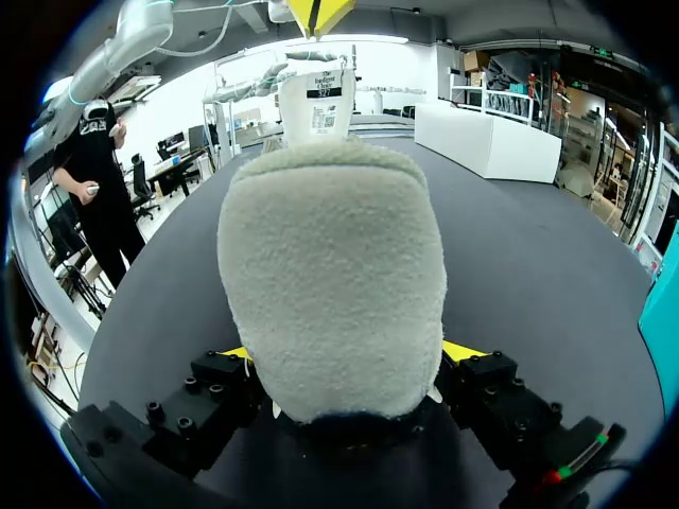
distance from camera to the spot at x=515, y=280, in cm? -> 18cm.
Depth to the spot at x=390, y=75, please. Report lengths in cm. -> 296cm.
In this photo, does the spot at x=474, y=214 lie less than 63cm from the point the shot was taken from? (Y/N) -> Y.
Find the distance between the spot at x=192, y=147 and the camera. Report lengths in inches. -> 58in.
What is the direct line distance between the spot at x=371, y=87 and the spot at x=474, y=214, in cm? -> 388cm.
